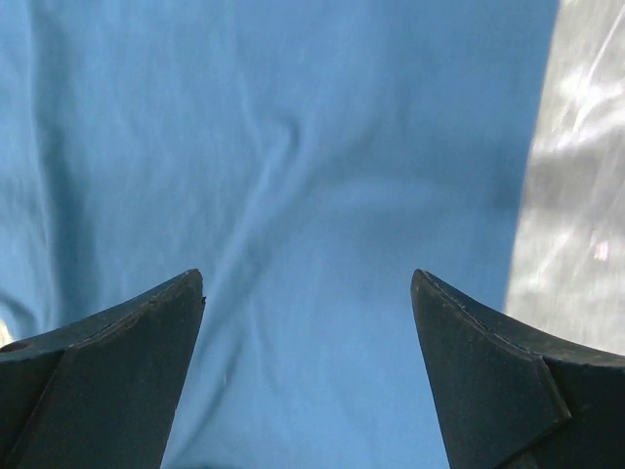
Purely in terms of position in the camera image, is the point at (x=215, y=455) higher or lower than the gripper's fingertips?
Lower.
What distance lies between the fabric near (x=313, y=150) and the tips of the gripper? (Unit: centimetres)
8.0 centimeters.
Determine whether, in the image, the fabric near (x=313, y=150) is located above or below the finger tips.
Above.
